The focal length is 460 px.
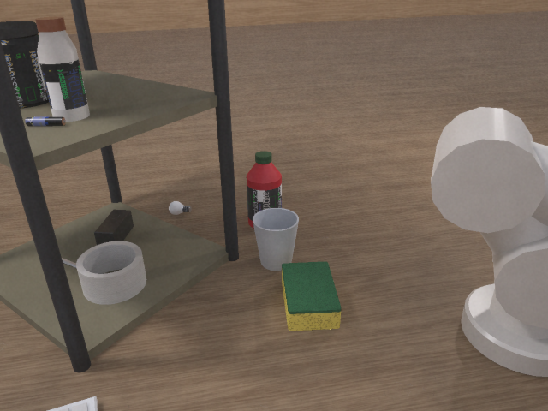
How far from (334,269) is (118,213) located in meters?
0.393

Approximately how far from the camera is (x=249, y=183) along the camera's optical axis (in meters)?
0.826

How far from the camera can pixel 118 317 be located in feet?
2.068

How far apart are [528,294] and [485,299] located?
0.362 ft

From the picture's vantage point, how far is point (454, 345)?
23.75 inches

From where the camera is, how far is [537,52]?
2320 millimetres

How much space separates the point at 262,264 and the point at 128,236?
0.253 m

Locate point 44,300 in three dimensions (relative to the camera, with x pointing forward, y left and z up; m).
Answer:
(0.661, 0.337, -0.140)

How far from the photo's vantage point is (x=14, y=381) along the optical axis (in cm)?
55.3

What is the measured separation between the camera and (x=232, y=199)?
2.357 ft

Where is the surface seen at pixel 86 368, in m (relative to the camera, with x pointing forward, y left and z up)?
(0.566, 0.235, -0.204)

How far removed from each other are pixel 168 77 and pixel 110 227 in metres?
1.362

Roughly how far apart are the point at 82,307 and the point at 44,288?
87 millimetres

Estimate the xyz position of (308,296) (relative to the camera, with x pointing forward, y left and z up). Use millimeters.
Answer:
(634, -48, -126)

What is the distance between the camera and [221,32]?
0.599 metres

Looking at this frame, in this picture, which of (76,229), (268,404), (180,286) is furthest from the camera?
(76,229)

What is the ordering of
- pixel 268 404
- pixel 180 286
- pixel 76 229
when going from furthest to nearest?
pixel 76 229
pixel 180 286
pixel 268 404

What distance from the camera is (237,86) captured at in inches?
72.03

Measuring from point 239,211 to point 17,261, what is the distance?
405mm

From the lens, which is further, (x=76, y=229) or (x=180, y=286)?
(x=76, y=229)

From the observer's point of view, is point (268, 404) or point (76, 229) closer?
point (268, 404)

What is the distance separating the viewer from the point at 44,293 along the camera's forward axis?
67.7cm
